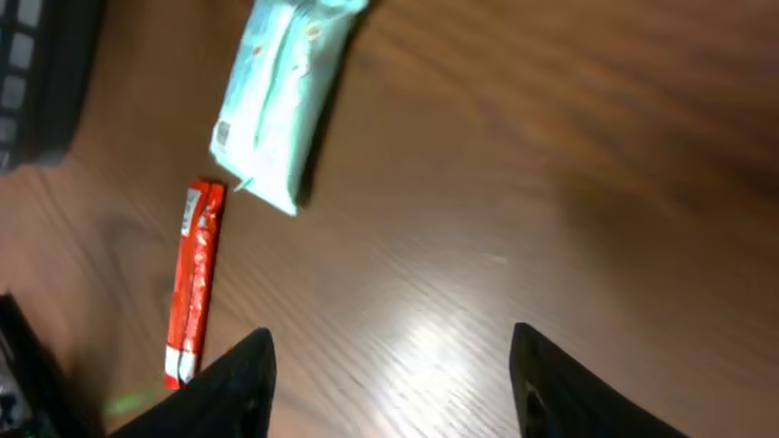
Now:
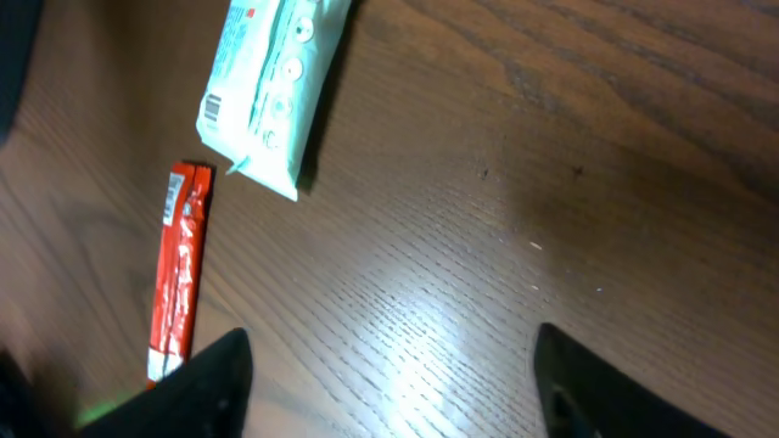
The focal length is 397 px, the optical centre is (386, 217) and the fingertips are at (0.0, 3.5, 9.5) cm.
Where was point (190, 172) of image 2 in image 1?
[205, 188]
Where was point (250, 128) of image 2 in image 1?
[255, 151]
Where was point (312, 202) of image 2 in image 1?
[309, 217]
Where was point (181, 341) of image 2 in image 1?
[195, 340]
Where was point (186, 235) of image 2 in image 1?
[201, 245]
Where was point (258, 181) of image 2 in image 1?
[262, 198]
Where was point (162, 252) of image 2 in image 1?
[180, 260]
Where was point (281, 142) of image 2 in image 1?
[282, 164]
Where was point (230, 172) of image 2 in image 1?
[238, 189]
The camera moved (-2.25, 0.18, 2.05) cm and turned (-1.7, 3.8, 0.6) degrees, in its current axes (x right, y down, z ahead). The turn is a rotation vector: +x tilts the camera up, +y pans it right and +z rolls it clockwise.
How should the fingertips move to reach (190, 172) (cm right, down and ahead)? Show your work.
In image 1: (205, 188)
Lens distortion: small
Corrected for the turn = (205, 188) rotated by (1.7, -3.8, -0.6) degrees = (171, 177)
Shift in x = 171 − 190 = -19 px
Pixels from centre = 171 − 386 = -215 px
Depth = (focal length × move right − pixels from centre × move ahead) ÷ shift = (397 × (-2.25) − (-215) × 2.05) ÷ (-19) = (-893.25 − (-440.75)) ÷ (-19) = -452.5 ÷ (-19) = 23.8 cm
Right of the camera = (x − centre x) × depth ÷ focal length = (190 − 386) × 23.8 ÷ 397 = -11.8 cm
Down from the camera = (y − centre y) × depth ÷ focal length = (172 − 217) × 23.8 ÷ 397 = -2.7 cm
From the fingertips = (right, down, depth) − fingertips = (-11.8, -2.7, 23.8) − (0.0, 3.5, 9.5) = (-11.8, -6.2, 14.3) cm
If I closed now, would that point be between the fingertips? no
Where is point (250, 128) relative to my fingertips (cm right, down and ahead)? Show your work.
In image 1: (255, 151)
Lens distortion: small
Corrected for the turn = (255, 151) rotated by (1.7, -3.8, -0.6) degrees = (224, 139)
Shift in x = 224 − 250 = -26 px
Pixels from centre = 224 − 386 = -162 px
Depth = (focal length × move right − pixels from centre × move ahead) ÷ shift = (397 × (-2.25) − (-162) × 2.05) ÷ (-26) = (-893.25 − (-332.1)) ÷ (-26) = -561.15 ÷ (-26) = 21.6 cm
Right of the camera = (x − centre x) × depth ÷ focal length = (250 − 386) × 21.6 ÷ 397 = -7.4 cm
Down from the camera = (y − centre y) × depth ÷ focal length = (128 − 217) × 21.6 ÷ 397 = -4.8 cm
From the fingertips = (right, down, depth) − fingertips = (-7.4, -4.8, 21.6) − (0.0, 3.5, 9.5) = (-7.4, -8.3, 12.1) cm
If I closed now, would that point be between the fingertips? no
